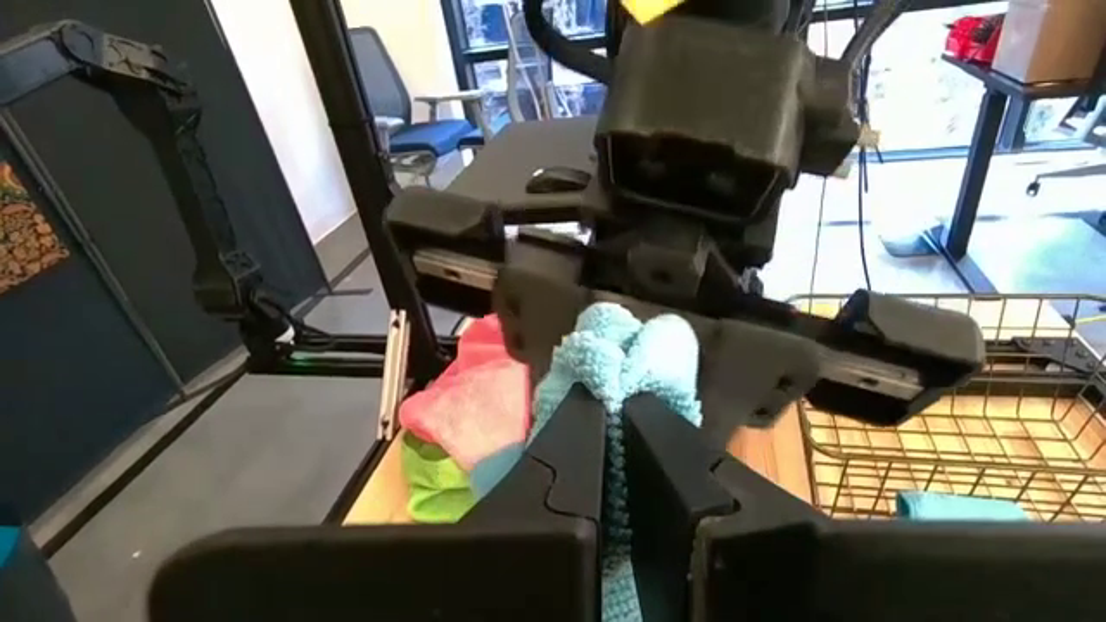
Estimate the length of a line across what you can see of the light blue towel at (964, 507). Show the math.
Physical span: about 8.8 cm
Edge pixels: (897, 505), (1020, 509)
Span in pixels = sqrt((1020 - 897)^2 + (509 - 505)^2) = 123 px
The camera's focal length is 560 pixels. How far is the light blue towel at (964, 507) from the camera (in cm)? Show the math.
Depth = focal length * physical span / span in pixels = 560 * 8.8 / 123 = 40.1 cm
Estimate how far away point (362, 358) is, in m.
0.772
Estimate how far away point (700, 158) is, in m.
0.146
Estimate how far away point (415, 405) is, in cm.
59.9
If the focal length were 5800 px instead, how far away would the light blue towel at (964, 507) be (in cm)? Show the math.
Depth = focal length * physical span / span in pixels = 5800 * 8.8 / 123 = 415.0 cm
